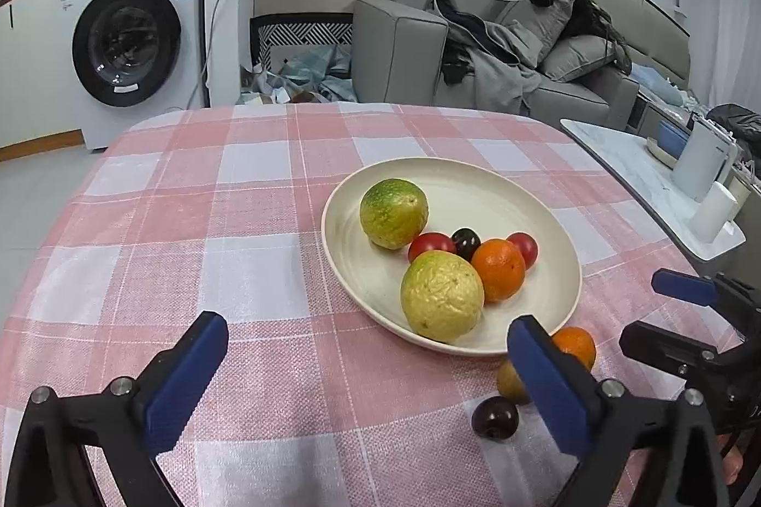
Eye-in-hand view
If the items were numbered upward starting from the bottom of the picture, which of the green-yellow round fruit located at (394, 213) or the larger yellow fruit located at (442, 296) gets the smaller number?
The larger yellow fruit
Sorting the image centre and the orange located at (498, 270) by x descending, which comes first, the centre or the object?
The object
